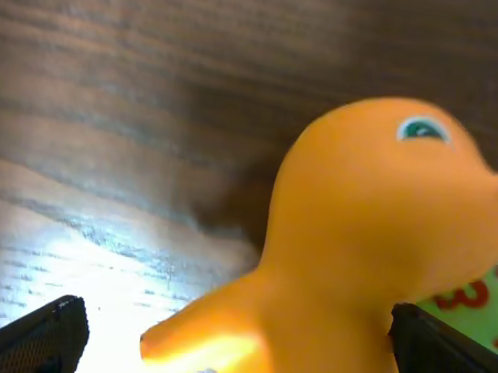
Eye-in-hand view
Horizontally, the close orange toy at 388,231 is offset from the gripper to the right.
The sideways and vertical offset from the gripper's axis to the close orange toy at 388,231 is 3.8 centimetres to the right and 2.7 centimetres up.
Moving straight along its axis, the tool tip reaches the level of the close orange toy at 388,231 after 0.6 centimetres.
